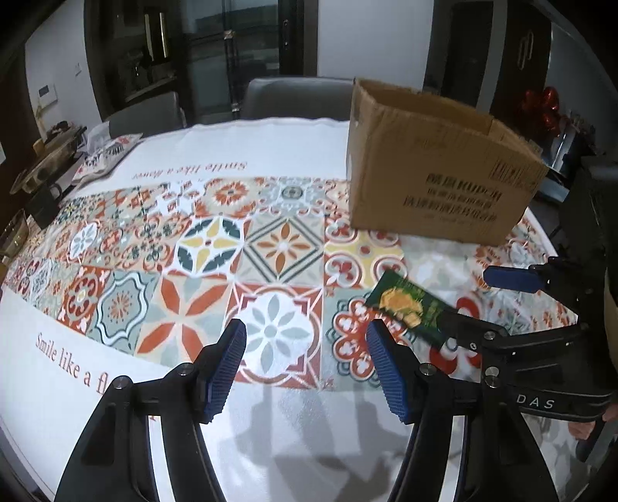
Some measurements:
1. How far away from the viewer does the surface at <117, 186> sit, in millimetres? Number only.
371
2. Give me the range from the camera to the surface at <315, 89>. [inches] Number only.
20.2
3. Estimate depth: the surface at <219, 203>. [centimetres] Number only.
31.0
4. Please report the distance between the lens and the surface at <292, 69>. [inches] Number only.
39.4
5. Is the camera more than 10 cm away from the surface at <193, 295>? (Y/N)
Y
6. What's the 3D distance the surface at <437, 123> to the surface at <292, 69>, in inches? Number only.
51.0
